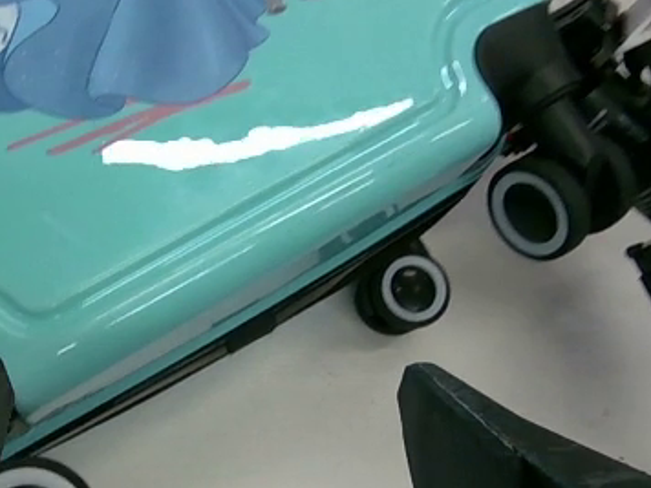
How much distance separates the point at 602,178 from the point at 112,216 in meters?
0.237

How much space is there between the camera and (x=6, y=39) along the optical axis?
0.265 meters

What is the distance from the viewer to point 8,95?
0.848 ft

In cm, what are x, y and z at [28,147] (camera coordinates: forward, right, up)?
(25.5, -10.9, 3.6)

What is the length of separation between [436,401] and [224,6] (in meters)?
0.223

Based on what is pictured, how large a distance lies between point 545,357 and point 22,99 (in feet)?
1.448

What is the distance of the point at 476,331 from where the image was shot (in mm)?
559

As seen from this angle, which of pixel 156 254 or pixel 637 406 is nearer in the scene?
pixel 156 254

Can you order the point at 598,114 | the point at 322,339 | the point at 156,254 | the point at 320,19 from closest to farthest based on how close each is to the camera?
the point at 156,254 < the point at 320,19 < the point at 598,114 < the point at 322,339

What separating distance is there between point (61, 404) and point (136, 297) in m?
0.053

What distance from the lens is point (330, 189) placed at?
0.948 ft

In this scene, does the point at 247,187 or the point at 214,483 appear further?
the point at 214,483

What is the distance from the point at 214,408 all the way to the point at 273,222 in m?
0.243

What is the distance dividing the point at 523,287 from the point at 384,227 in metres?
0.272

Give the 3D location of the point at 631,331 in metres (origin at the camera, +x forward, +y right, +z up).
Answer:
(0.601, 0.241, -0.071)

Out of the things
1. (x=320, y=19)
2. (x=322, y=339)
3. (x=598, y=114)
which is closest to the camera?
(x=320, y=19)

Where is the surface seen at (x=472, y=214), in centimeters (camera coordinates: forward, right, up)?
(58.9, 11.4, 2.2)

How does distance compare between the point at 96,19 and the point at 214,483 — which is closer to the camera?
the point at 96,19

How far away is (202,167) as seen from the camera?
0.274 meters

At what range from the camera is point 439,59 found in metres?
0.324

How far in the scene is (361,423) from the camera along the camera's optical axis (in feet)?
1.673

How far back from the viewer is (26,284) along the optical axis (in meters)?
0.239

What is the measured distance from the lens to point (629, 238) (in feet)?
2.062
